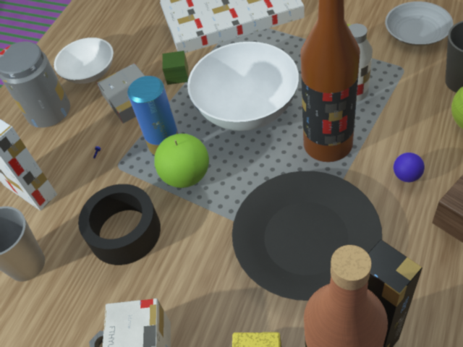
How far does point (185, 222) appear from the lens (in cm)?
82.8

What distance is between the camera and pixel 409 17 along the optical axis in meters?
1.017

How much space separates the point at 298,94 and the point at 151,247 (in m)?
0.358

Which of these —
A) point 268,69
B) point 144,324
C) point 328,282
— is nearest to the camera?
point 144,324

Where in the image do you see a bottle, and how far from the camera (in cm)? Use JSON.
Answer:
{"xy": [346, 306], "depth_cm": 46.1}

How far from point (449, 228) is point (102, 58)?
671 millimetres

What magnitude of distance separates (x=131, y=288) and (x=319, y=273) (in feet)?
0.839

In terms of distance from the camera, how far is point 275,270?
75.8 centimetres

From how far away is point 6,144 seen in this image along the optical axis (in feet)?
2.500

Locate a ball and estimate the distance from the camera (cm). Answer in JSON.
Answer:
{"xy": [409, 167], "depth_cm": 79.0}

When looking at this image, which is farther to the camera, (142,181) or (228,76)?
(228,76)

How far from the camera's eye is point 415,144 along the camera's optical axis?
2.818 ft

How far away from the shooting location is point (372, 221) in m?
0.770

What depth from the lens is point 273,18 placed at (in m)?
1.042

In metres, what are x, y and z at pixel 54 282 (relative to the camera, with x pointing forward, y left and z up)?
(0.796, 0.248, -0.153)

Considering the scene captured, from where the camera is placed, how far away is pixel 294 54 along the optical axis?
3.301 ft

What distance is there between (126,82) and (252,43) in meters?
0.226

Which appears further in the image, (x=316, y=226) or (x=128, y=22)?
(x=128, y=22)

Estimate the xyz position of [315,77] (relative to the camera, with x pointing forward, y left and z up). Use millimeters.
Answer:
(726, -107, 123)
